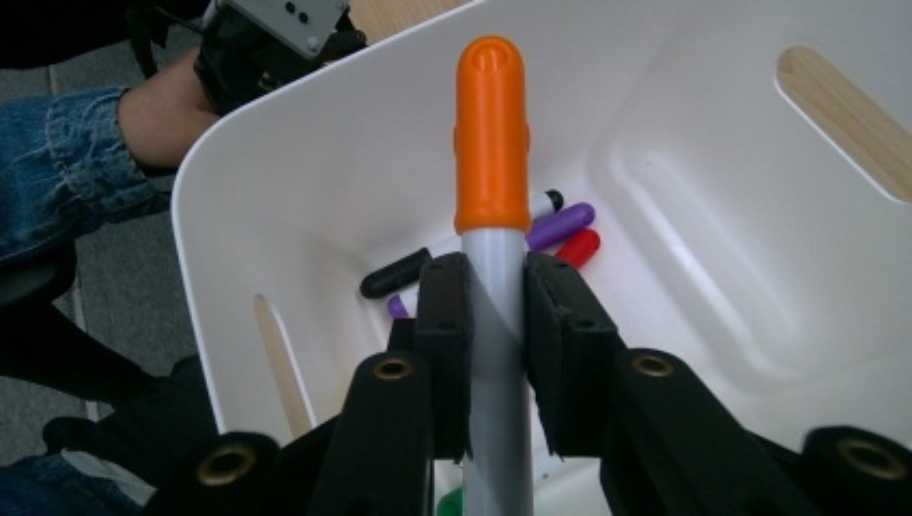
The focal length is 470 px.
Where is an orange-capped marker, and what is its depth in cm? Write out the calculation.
Position in the image: (491, 127)
Endpoints: (454, 135), (528, 134)
Size in the image = sqrt((528 - 454)^2 + (135 - 134)^2) = 74 px
Real size ≈ 1.7 cm
Distance from the camera = focal length * real size / size in the image = 470 * 1.7 / 74 = 10.8 cm
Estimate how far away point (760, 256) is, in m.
0.252
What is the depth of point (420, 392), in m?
0.064
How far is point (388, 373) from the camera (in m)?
0.070
